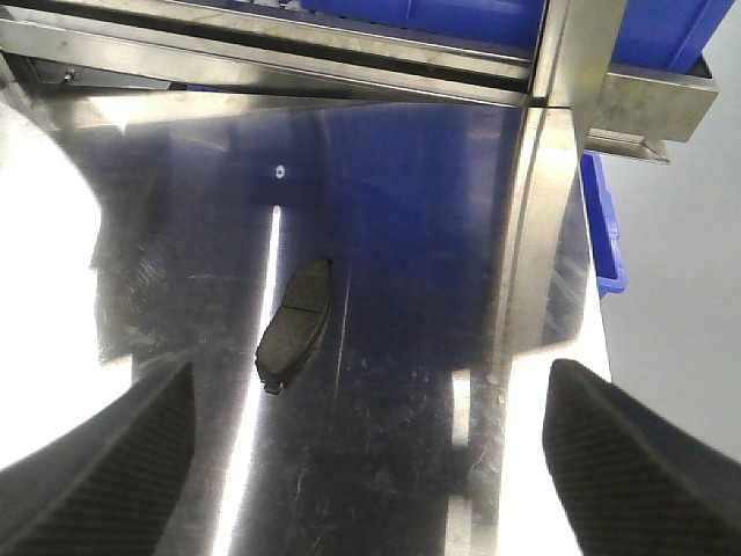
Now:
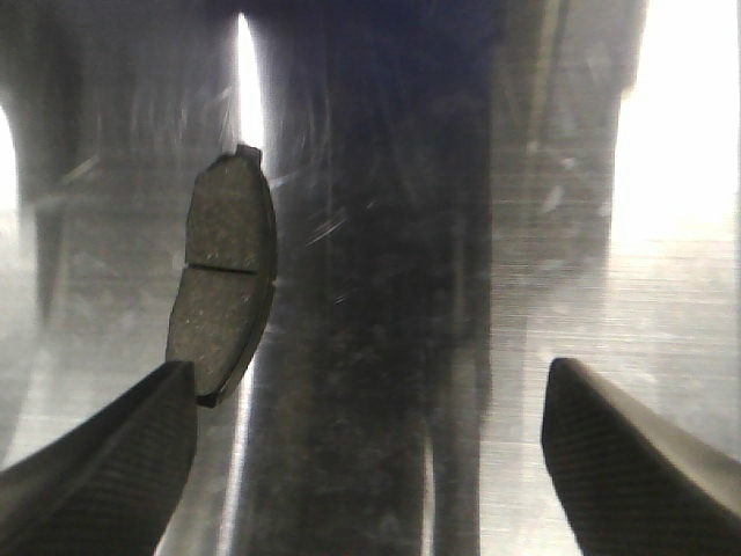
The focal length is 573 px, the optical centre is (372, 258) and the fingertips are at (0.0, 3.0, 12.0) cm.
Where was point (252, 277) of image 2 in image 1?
[320, 313]
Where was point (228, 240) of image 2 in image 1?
[308, 295]
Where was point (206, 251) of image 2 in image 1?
[294, 300]
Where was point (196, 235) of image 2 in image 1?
[290, 292]
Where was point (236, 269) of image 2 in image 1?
[309, 309]
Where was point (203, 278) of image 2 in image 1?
[289, 312]
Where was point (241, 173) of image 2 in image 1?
[323, 265]
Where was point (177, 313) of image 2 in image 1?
[270, 329]
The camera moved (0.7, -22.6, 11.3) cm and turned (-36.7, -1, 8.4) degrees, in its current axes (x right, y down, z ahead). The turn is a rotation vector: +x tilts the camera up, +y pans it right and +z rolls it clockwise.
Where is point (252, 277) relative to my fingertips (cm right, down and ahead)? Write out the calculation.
Match in image 1: (320, 313)
Lens distortion: small
Corrected for the turn = (320, 313) rotated by (36.7, 1, -8.4) degrees = (302, -79)
Disparity in y = -79 - 277 = -356 px
Pixels from centre = -79 - 258 = -337 px
Depth = (focal length * move down - pixels from centre * move ahead) / disparity = (573 * (-22.6) - (-337) * 11.3) / (-356) = (-12949.8 - (-3808.1)) / (-356) = -9141.7 / (-356) = 25.7 cm
Right of the camera = (x - centre x) * depth / focal length = (252 - 372) * 25.7 / 573 = -5.4 cm
Down from the camera = (y - centre y) * depth / focal length = (277 - 258) * 25.7 / 573 = 0.9 cm
Offset = (right, down, depth) - fingertips = (-5.4, 0.9, 25.7) - (0.0, 3.0, 12.0) = (-5.4, -2.1, 13.7) cm
Is that point where the fingertips would close? no
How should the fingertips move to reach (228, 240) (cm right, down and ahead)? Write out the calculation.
Match in image 1: (308, 295)
Lens distortion: small
Corrected for the turn = (308, 295) rotated by (36.7, 1, -8.4) degrees = (284, -101)
Disparity in y = -101 - 240 = -341 px
Pixels from centre = -101 - 258 = -359 px
Depth = (focal length * move down - pixels from centre * move ahead) / disparity = (573 * (-22.6) - (-359) * 11.3) / (-341) = (-12949.8 - (-4056.7)) / (-341) = -8893.1 / (-341) = 26.1 cm
Right of the camera = (x - centre x) * depth / focal length = (228 - 372) * 26.1 / 573 = -6.6 cm
Down from the camera = (y - centre y) * depth / focal length = (240 - 258) * 26.1 / 573 = -0.8 cm
Offset = (right, down, depth) - fingertips = (-6.6, -0.8, 26.1) - (0.0, 3.0, 12.0) = (-6.6, -3.8, 14.1) cm
Is that point where the fingertips would close? no
